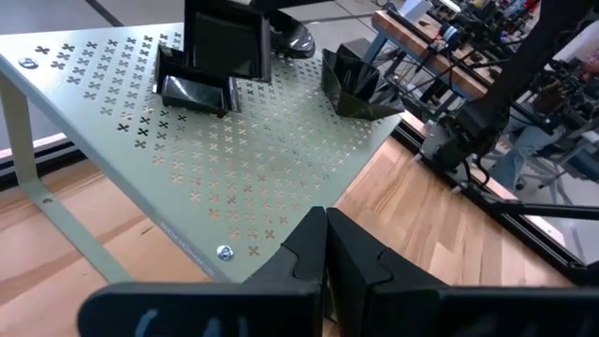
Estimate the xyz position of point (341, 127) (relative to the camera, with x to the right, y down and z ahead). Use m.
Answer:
(0.039, -0.043, 0.303)

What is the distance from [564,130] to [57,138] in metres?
1.74

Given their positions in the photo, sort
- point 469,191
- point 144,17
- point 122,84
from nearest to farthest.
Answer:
1. point 122,84
2. point 469,191
3. point 144,17

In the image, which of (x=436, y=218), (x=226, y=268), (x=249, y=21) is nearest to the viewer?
(x=226, y=268)

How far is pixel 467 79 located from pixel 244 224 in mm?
1513

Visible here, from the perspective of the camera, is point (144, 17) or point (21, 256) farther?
point (144, 17)

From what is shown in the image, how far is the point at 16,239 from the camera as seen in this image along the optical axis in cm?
24.9

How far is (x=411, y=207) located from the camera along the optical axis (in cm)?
53.2

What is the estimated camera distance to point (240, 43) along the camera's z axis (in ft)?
0.75

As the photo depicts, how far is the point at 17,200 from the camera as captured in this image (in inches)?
10.52

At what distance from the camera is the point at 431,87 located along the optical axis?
2564 millimetres

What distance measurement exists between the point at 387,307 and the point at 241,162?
0.17 metres

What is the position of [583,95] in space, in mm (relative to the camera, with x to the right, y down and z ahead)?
(1210, -328, 1290)

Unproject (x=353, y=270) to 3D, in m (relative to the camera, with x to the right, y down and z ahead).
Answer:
(0.012, 0.023, 0.070)

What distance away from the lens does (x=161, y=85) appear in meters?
0.22

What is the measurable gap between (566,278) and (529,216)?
139mm

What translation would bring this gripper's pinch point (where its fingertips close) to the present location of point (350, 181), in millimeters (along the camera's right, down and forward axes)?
(31, -11, 145)

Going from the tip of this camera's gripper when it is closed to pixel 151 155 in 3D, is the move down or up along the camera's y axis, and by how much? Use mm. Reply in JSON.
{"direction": "up", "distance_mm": 28}

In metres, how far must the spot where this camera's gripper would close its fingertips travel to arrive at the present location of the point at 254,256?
0.08

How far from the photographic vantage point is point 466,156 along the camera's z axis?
62.8cm

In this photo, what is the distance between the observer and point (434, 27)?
65.80 inches

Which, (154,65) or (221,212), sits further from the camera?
(154,65)

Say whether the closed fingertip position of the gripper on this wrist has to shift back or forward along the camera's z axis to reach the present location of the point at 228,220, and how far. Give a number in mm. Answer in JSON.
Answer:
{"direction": "forward", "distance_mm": 67}

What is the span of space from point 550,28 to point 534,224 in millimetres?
417

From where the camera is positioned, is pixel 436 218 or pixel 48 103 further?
pixel 436 218

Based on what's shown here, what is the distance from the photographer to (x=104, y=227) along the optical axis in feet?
0.94

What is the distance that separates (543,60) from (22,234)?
2.285ft
